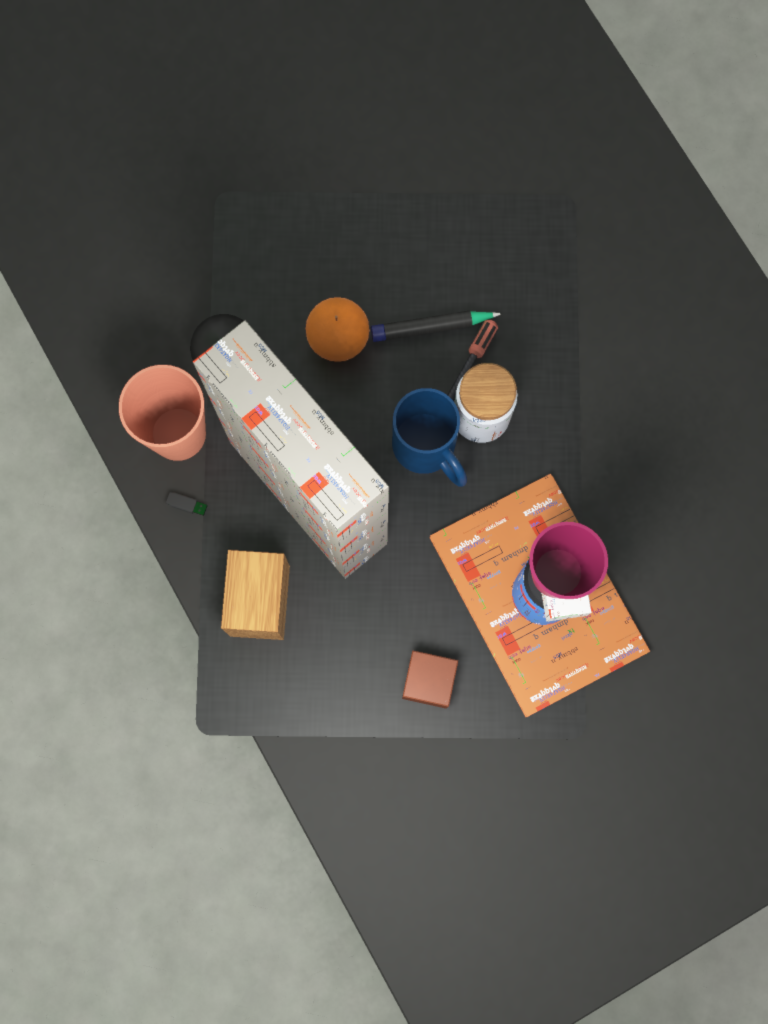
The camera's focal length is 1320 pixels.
Input: From where this photo was taken, how far away is the screwdriver near (476,350)? Tell me briefly.
Output: I'd estimate 1.45 metres.
Input: I want to know how far the plug near (186,503) is from the camera. Tell me briefly.
Output: Roughly 1.42 metres.
Input: Please tell me the depth of the jar near (485,402) as seen from the camera. Tell me briefly.
Output: The jar near (485,402) sits about 1.35 metres away.
Input: I'd like the distance from the camera to the mug near (426,431). Tell me briefly.
Output: About 1.44 metres.
Input: What's the depth to the spot at pixel (569,454)? Tell me briefly.
Output: Maybe 1.44 metres.
Input: Between the mug near (426,431) and the jar near (485,402), what's the distance? Tell me briefly.
Output: Around 0.11 metres.
Input: Depth estimate for the spot at pixel (494,634), please. Tell me briefly.
Output: 1.39 metres or so.
Input: Does the spot at pixel (321,848) sit beyond the 2 metres mark from the camera?
Output: No.
